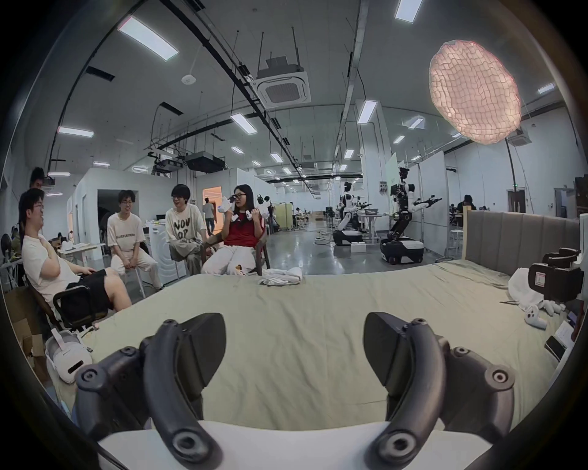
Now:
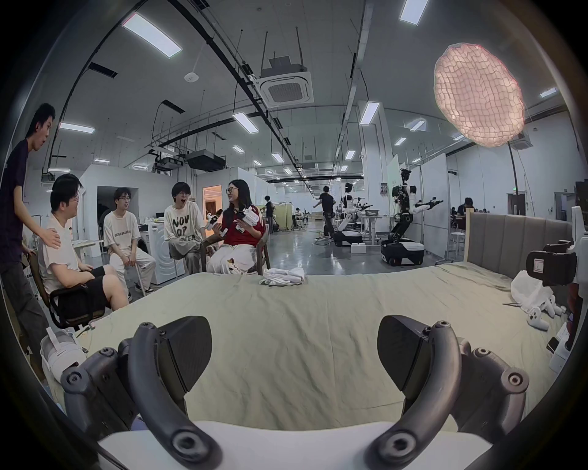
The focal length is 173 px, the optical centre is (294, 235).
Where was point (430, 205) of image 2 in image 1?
[429, 203]
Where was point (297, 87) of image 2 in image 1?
[294, 87]
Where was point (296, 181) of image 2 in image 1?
[295, 181]
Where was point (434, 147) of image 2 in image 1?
[433, 145]
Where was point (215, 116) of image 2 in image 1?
[213, 117]
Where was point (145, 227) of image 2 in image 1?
[146, 229]
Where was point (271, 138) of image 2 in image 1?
[270, 138]
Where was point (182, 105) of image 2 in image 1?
[181, 107]
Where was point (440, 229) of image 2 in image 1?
[440, 227]
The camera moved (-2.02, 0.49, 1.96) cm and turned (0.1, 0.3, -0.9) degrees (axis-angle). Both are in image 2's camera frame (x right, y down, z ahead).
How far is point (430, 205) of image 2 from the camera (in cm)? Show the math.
Match in image 1: (429, 203)
Lens distortion: too large to triangulate
Estimated depth ≈ 208.7 cm
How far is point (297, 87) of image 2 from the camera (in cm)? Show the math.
Match in image 1: (294, 87)
Lens distortion: too large to triangulate
Estimated depth ≈ 248.1 cm
